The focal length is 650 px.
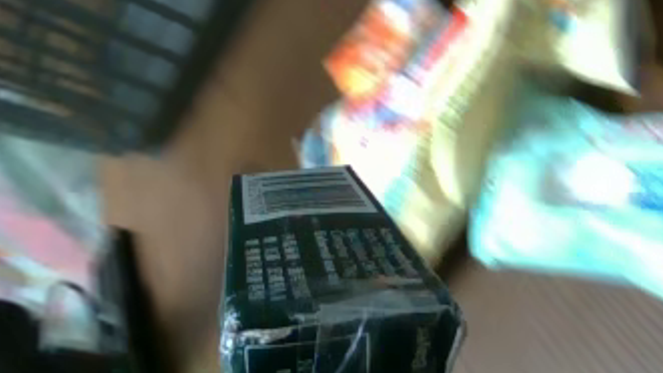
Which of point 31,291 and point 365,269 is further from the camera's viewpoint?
point 31,291

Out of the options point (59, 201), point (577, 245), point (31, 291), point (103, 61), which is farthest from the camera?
point (31, 291)

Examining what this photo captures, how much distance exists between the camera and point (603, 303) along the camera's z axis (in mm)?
258

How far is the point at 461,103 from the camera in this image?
264 mm

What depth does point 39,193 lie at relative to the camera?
3.416ft

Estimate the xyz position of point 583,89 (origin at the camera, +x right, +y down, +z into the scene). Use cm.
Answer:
(11.3, -4.3, 29.7)

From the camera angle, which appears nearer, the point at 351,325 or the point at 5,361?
the point at 351,325

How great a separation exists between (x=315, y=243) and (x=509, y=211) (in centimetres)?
20.4

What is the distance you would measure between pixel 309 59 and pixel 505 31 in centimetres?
26.4

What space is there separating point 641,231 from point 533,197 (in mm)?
48

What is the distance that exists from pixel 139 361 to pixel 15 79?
0.267 metres

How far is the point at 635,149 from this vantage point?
23.2cm

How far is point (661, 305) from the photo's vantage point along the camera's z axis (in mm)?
240

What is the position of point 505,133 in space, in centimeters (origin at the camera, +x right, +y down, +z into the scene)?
(7.5, -2.3, 28.4)

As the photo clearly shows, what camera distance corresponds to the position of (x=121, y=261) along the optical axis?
643mm

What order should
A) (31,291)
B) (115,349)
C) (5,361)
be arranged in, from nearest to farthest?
(5,361) → (115,349) → (31,291)

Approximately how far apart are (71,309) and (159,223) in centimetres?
12.9

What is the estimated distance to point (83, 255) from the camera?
3.756 ft

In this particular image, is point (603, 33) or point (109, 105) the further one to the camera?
point (109, 105)

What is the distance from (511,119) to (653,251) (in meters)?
0.089

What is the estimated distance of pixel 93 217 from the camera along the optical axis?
43.37 inches

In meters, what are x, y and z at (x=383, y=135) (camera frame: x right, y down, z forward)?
(0.023, -0.022, 0.290)

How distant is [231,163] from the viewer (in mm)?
548
